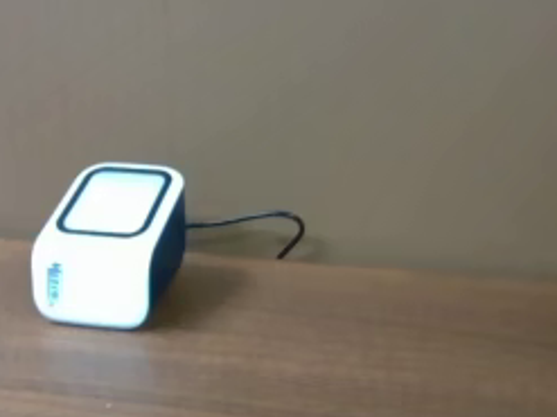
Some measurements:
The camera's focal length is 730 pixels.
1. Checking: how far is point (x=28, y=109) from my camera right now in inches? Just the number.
25.9
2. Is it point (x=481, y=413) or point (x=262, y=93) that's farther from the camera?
point (x=262, y=93)
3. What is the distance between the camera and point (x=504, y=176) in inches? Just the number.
23.2
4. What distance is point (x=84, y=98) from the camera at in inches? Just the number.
25.3
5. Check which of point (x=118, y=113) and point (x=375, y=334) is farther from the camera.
point (x=118, y=113)
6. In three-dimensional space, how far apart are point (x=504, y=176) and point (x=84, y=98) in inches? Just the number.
14.1
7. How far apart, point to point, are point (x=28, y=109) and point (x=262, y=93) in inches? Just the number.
8.3
